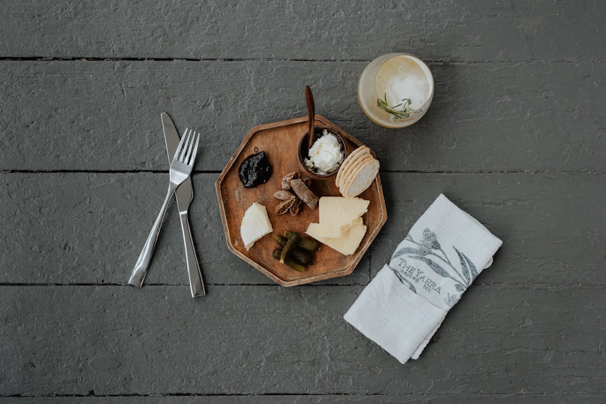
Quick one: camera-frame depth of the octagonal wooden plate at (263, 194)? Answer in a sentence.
The octagonal wooden plate at (263, 194) appears at a camera distance of 82.8 centimetres.

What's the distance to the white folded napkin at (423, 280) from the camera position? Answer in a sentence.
Looking through the camera, the white folded napkin at (423, 280) is about 83.6 centimetres away.

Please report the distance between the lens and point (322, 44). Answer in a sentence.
The estimated depth of point (322, 44) from the camera is 85.0 centimetres.

